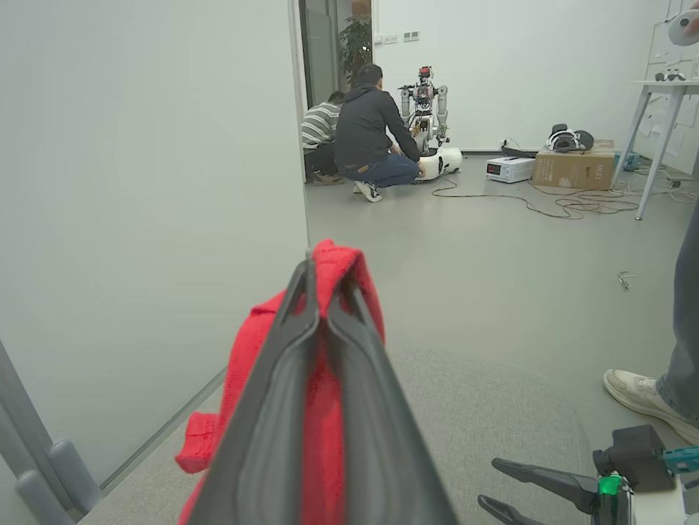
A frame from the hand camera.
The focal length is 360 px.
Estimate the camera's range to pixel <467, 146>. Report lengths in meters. 3.702 meters.
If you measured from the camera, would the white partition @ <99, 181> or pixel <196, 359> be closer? The white partition @ <99, 181>.
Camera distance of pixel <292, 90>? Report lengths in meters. 1.124 meters.
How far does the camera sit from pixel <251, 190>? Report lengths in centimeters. 101.7 centimeters.
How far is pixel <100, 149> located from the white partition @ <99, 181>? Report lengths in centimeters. 6.0 centimeters.
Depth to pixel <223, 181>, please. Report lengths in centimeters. 90.6 centimeters.
